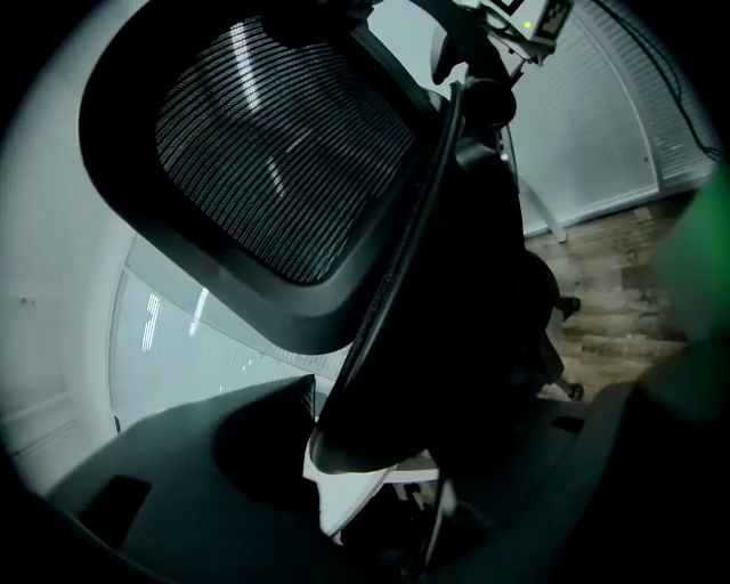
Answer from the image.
> At what distance from the camera does pixel (272, 356) appear?
80.9 centimetres
> Tell me if pixel (254, 335) is nearer to the camera than 140 centimetres. Reply YES or NO.
YES
> How far apart, point to point, are pixel (235, 346) and pixel (213, 313)?
21.2 centimetres
> Pixel (213, 313) closer than 60 centimetres to the lens? Reply YES or NO.
NO
> Pixel (319, 373) — depth?
86.8 centimetres
> i need the depth for pixel (235, 346)
76.0 centimetres
> Determine the distance from pixel (254, 335) to pixel (319, 373).
39.9 centimetres
> i need the depth for pixel (227, 370)
73.9 centimetres
